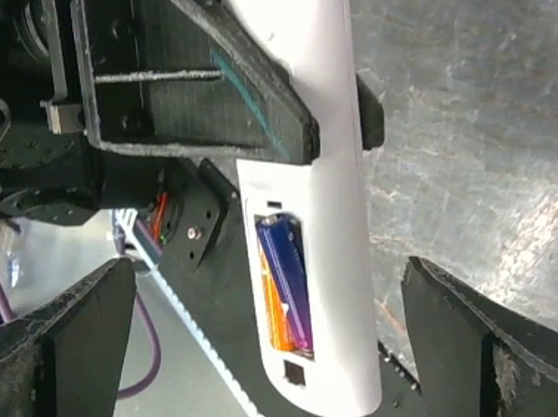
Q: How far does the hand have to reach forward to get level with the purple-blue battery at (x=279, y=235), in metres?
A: In the pointing direction, the distance still to close between the jaws and the purple-blue battery at (x=279, y=235) is 0.017 meters.
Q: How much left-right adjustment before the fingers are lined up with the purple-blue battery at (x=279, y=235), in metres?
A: Taken left-right from the claw, the purple-blue battery at (x=279, y=235) is located 0.004 meters to the right.
